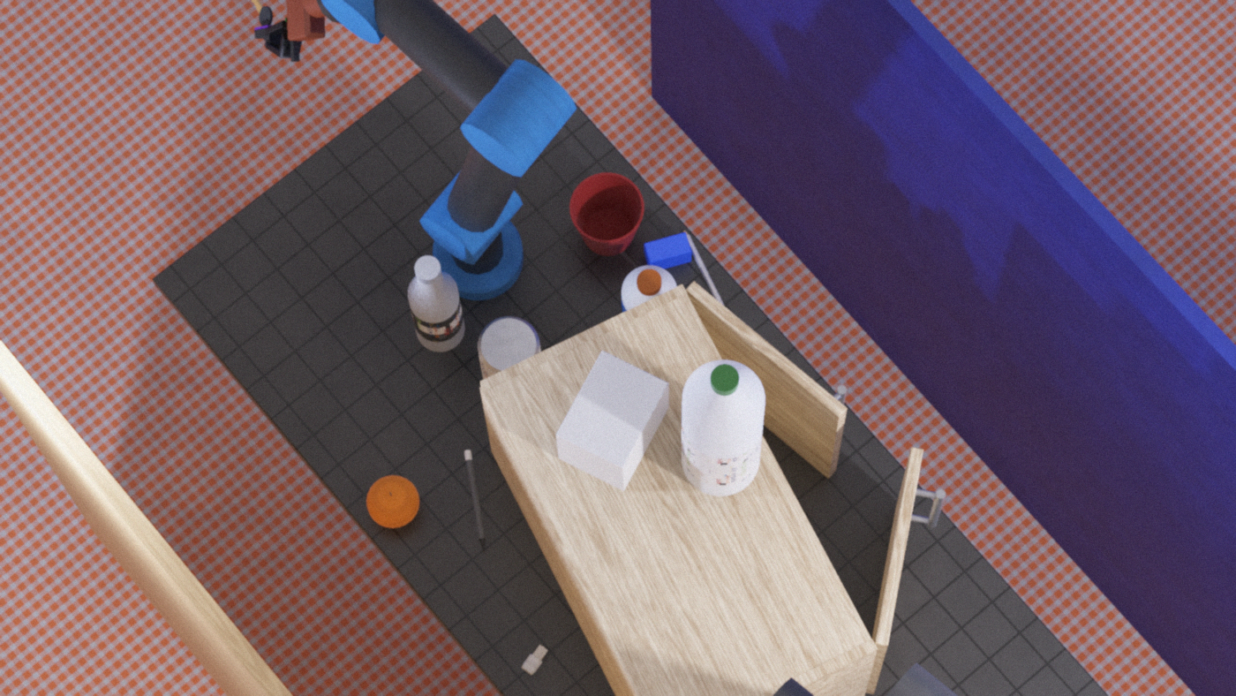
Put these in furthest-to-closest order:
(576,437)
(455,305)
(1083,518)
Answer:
(1083,518), (455,305), (576,437)

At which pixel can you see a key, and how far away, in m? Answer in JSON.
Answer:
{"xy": [264, 13], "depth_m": 3.839}

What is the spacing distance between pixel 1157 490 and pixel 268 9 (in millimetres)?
1275

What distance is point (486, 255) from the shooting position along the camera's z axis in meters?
4.036

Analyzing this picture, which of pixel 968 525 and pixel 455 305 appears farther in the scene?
pixel 968 525

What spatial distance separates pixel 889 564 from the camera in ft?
12.293

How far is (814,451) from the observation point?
157.07 inches

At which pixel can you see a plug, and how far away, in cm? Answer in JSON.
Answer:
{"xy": [534, 660], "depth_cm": 397.2}

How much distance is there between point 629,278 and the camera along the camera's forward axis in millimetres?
4018

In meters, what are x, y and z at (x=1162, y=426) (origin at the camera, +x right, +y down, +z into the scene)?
(0.654, 0.094, 4.025)

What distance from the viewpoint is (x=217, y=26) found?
502.5cm

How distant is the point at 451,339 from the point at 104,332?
980 millimetres

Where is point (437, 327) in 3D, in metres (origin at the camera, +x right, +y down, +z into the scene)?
(-0.216, -0.025, 4.007)

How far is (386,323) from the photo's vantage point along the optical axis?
4.113 meters

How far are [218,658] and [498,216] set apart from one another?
2.110ft

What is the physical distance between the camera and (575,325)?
4109 mm

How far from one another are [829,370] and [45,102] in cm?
123.4

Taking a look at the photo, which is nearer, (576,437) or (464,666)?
(576,437)

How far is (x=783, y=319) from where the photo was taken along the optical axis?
487.4cm
